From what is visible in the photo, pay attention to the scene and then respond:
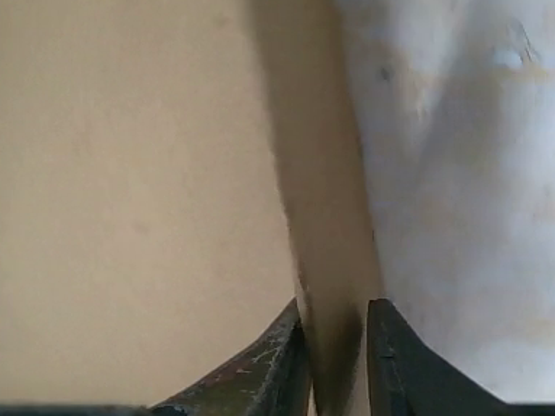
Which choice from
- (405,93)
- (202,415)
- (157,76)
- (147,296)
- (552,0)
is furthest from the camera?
(147,296)

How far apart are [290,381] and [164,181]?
0.332 feet

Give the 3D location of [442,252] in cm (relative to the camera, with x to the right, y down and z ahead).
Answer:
(5.0, 1.3, 16.6)

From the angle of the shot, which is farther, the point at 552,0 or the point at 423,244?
the point at 423,244

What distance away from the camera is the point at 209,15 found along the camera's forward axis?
0.162 metres

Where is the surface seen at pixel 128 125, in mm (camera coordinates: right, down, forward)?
(-46, -26, 188)

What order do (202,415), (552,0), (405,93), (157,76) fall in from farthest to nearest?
(157,76), (405,93), (552,0), (202,415)

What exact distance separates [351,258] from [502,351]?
61 millimetres

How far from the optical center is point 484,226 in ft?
0.521

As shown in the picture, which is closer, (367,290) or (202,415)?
(202,415)

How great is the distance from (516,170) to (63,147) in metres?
0.147

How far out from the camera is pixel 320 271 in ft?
0.433

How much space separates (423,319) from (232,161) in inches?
3.04

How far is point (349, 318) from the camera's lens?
0.470 ft

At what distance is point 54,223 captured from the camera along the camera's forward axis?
0.217 metres

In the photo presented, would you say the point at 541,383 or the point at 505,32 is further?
the point at 541,383

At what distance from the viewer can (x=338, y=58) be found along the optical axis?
156 mm

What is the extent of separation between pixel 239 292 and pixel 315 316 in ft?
0.227

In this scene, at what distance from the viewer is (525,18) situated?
139mm

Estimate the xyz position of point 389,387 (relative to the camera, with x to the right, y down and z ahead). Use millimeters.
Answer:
(19, 30, 92)

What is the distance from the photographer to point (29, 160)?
0.211 metres

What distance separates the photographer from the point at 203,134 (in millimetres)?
177

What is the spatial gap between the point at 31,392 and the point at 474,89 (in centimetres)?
22.3
